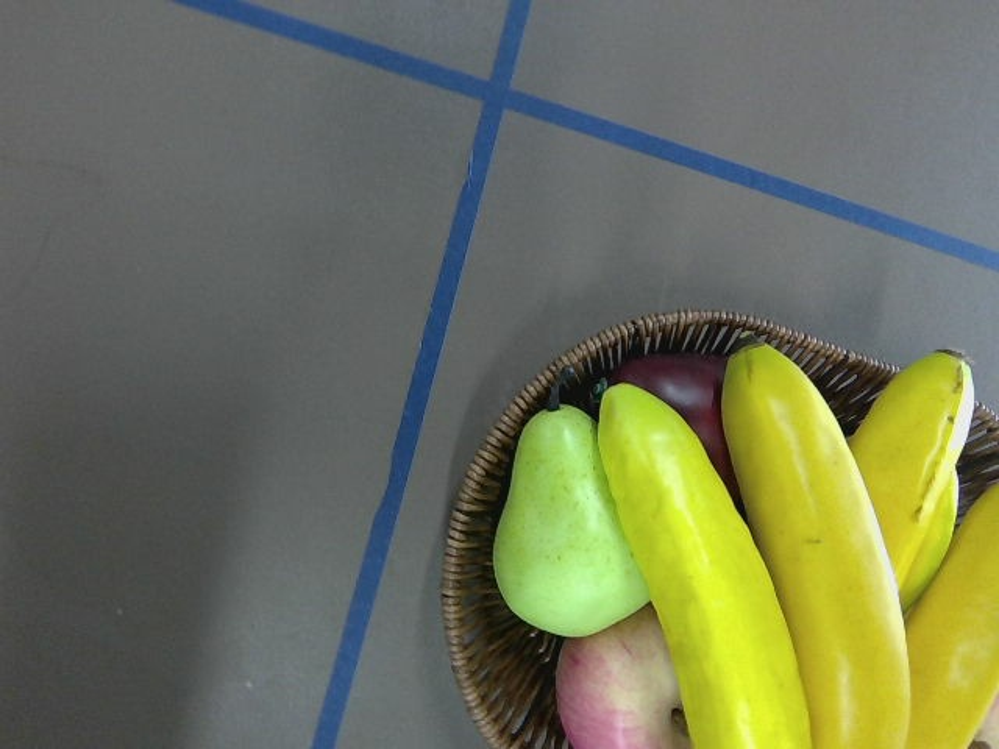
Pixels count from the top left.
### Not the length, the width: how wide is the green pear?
2.1 inches

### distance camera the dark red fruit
11.7 inches

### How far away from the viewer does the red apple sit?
10.8 inches

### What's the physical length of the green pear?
3.3 inches

